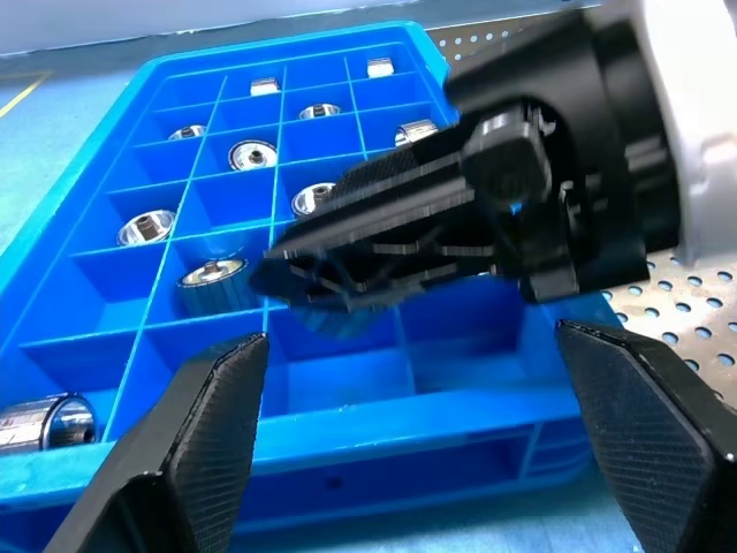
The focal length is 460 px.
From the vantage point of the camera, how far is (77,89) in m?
0.50

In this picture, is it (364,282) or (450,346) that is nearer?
(364,282)

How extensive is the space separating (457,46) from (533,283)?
400 millimetres

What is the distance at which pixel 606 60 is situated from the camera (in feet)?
0.28

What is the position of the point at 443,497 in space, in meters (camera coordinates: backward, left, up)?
(-0.153, -0.026, -0.074)

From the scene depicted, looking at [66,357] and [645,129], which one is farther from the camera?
[66,357]

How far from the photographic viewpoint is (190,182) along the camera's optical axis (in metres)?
0.26

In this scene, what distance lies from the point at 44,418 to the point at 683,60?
203 millimetres

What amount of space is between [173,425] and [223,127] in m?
0.31

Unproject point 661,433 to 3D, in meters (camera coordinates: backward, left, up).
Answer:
(-0.068, -0.044, -0.023)

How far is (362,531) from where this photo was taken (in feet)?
0.52

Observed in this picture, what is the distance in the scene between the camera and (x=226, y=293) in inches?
8.43

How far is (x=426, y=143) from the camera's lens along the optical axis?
133mm

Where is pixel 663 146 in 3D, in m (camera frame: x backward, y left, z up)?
(-0.084, -0.055, 0.025)

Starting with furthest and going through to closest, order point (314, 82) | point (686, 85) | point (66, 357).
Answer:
point (314, 82) > point (66, 357) > point (686, 85)

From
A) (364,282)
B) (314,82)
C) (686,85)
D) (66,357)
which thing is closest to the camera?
(686,85)

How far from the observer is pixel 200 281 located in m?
0.21

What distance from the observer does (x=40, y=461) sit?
0.420 ft

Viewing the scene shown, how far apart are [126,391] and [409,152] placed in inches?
5.10

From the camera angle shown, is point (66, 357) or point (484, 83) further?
point (66, 357)

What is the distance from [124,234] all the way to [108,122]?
0.332 feet

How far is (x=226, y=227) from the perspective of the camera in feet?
0.91

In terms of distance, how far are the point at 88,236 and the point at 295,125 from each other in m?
0.14
